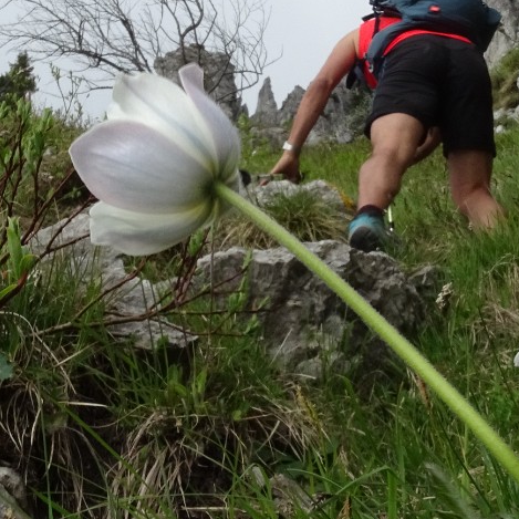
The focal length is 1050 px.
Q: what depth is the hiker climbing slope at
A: 9.0 ft
